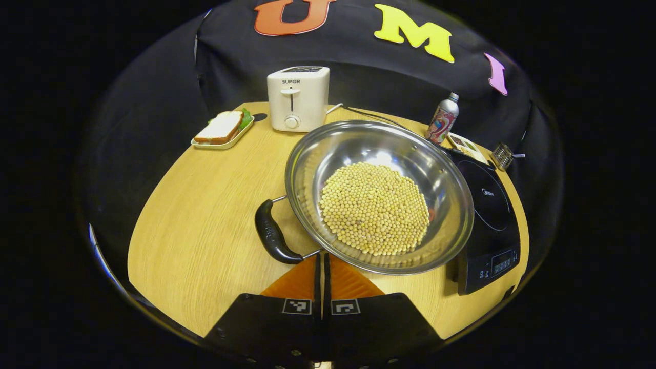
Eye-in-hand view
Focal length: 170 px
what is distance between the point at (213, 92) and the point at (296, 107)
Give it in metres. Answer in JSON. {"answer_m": 0.550}
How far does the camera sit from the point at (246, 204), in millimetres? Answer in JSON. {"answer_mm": 226}
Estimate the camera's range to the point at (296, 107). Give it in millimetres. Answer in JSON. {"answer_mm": 296}
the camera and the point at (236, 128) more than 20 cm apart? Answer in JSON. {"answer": true}
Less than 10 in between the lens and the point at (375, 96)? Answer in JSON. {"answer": false}
